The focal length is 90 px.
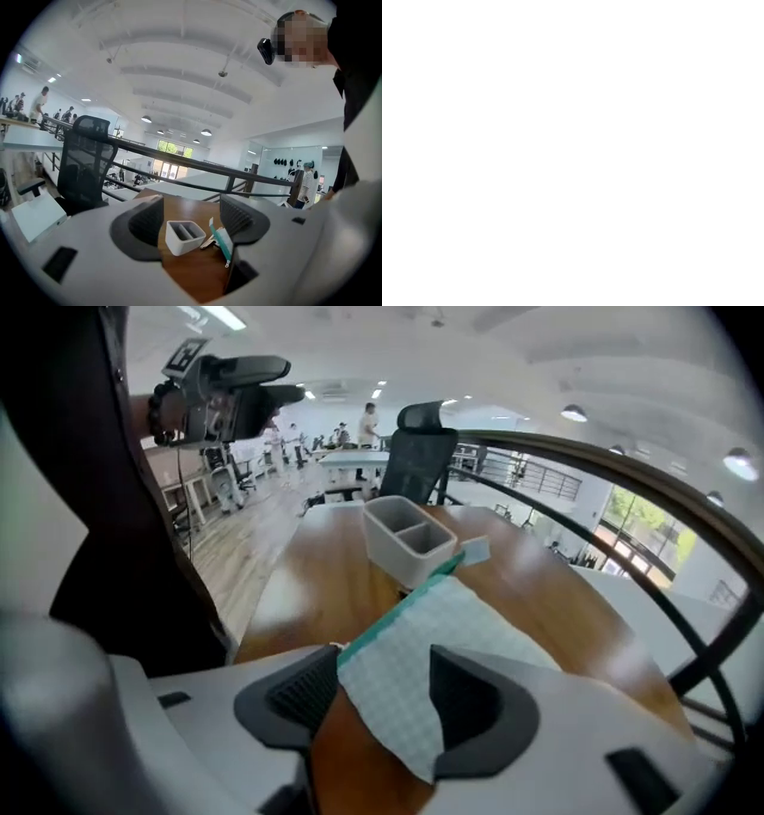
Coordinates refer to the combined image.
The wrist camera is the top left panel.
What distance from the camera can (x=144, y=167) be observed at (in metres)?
7.125

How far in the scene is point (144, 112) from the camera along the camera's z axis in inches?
223.84

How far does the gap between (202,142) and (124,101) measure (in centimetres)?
558.9

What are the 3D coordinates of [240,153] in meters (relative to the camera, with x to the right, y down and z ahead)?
(2.121, 0.064, 3.570)

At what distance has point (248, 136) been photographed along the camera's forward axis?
2.933 m

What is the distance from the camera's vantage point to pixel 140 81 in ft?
10.605

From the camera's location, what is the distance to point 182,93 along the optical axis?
393.3 centimetres

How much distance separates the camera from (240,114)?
12.276 feet

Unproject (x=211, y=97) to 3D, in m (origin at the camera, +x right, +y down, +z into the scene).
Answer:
(0.898, -2.427, 3.580)

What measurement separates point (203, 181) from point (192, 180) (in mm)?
306

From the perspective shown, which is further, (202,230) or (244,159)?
(244,159)

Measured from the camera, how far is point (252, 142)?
3701 mm

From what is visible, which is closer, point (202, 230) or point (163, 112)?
point (202, 230)

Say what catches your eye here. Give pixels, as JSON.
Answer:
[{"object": "pouch", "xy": [223, 239]}]

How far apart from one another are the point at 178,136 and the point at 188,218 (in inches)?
242.93

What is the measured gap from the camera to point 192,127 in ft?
21.410

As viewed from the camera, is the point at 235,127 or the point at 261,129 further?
the point at 235,127

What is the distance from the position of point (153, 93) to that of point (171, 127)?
8.890 ft
